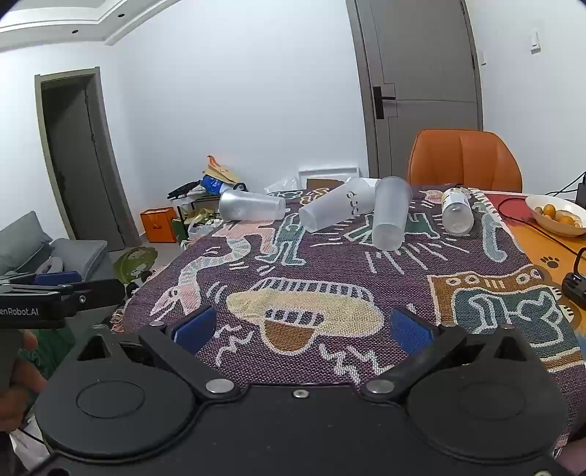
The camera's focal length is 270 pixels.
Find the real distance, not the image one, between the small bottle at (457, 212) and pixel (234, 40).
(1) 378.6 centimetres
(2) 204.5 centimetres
2
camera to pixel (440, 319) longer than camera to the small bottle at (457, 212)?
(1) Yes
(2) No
2
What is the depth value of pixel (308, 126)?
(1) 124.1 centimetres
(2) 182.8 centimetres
2
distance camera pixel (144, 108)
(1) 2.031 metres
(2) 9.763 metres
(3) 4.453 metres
1
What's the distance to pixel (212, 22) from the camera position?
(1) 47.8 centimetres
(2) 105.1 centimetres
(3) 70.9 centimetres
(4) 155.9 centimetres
4
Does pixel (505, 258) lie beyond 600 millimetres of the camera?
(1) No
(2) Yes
1
